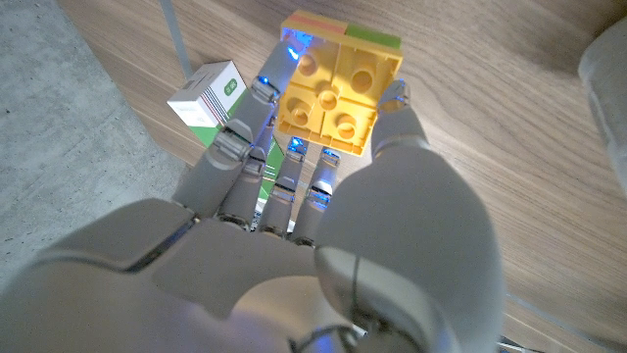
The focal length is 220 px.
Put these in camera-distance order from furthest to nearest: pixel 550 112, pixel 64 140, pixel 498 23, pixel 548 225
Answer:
pixel 64 140 > pixel 548 225 > pixel 550 112 > pixel 498 23

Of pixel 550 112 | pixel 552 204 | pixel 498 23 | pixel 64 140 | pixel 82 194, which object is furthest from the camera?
pixel 82 194

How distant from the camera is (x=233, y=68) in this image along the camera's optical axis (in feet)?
0.906

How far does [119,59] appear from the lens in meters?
0.380

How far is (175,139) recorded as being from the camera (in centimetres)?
56.1

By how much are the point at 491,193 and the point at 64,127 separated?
2.356 ft

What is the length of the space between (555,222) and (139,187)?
0.934 m

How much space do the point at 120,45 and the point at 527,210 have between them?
2.020 feet

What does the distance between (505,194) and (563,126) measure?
3.91 inches

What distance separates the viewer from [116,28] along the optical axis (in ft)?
1.056

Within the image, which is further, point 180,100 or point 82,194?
point 82,194

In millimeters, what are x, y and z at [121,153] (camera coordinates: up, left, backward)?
(69, 489, -567)

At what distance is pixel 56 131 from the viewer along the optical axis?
40.9cm

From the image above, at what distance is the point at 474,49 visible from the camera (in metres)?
0.165

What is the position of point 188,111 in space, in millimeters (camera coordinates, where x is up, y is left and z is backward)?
(78, 145, -261)

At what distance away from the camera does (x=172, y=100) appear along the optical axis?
262mm

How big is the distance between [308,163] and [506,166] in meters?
0.261

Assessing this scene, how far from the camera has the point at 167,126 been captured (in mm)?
519

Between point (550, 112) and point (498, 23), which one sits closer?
point (498, 23)

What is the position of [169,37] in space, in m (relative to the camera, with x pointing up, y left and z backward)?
(0.177, 0.185, -0.288)

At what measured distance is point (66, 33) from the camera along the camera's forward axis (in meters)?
0.359

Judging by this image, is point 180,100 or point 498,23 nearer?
point 498,23

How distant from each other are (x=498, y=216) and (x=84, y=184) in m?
0.810
